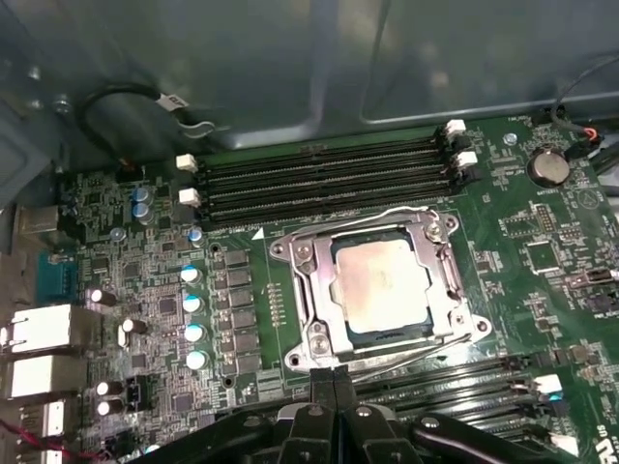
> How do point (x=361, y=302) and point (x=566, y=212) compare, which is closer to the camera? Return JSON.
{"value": "point (x=361, y=302)"}
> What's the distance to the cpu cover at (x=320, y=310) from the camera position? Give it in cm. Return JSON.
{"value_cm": 18.5}
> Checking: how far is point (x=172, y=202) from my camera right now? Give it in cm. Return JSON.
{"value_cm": 20.7}
